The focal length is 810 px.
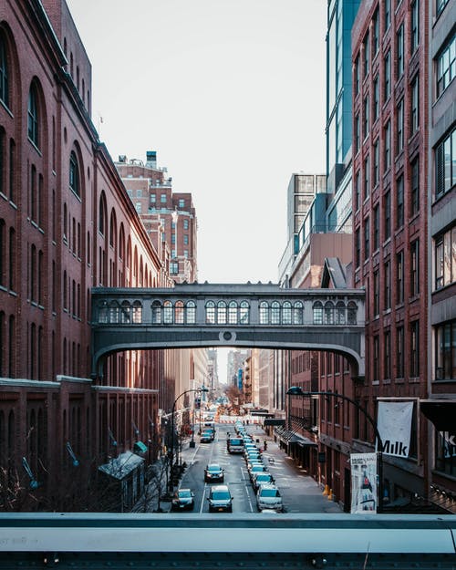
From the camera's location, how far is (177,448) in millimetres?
71062

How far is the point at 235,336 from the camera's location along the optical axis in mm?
46594

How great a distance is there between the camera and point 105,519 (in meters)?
5.92

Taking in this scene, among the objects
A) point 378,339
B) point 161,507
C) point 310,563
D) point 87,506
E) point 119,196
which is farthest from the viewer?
point 119,196

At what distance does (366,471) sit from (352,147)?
2692cm

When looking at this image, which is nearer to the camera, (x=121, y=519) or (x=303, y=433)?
(x=121, y=519)

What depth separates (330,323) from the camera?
46500 mm

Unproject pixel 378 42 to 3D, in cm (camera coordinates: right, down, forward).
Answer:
(778, -1250, 4150)

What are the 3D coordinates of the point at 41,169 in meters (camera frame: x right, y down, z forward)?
(-7.90, -4.91, 34.12)

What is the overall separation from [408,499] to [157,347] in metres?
19.4

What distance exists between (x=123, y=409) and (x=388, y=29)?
34.0 m

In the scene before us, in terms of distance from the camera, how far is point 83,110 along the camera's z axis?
42.2m

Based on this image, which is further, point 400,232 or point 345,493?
point 345,493

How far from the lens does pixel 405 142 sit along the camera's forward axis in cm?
3431

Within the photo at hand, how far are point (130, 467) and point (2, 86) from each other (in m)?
26.5

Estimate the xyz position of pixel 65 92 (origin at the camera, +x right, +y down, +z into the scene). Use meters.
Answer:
(-7.73, -9.13, 38.22)

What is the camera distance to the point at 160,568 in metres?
5.85

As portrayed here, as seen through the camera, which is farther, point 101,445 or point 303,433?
point 303,433

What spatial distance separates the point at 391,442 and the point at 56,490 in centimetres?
1491

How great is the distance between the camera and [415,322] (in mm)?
33031

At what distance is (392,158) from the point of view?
121 feet

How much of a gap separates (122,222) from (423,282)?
34.5m

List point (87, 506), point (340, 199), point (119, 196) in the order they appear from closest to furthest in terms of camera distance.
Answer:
point (87, 506) < point (119, 196) < point (340, 199)
